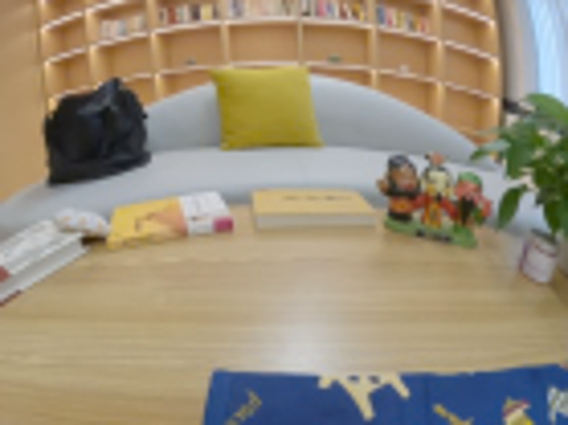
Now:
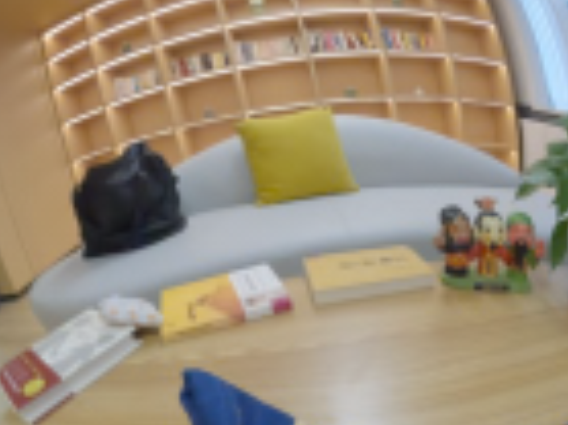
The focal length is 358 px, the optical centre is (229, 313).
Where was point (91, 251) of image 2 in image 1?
[56, 178]
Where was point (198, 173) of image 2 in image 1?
[168, 113]
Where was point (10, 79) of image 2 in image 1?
[0, 16]
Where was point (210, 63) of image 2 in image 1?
[198, 14]
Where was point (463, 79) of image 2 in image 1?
[453, 65]
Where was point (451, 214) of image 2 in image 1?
[398, 162]
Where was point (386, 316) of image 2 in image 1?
[321, 244]
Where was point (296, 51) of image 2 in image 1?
[286, 13]
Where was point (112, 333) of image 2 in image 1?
[62, 237]
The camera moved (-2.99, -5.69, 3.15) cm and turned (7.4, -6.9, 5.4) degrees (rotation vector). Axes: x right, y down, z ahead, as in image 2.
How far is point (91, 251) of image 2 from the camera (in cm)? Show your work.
In image 1: (56, 178)
Lens distortion: too large to triangulate
Depth ≈ 116.5 cm
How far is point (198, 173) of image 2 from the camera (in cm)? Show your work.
In image 1: (168, 113)
Lens distortion: too large to triangulate
Depth ≈ 142.7 cm
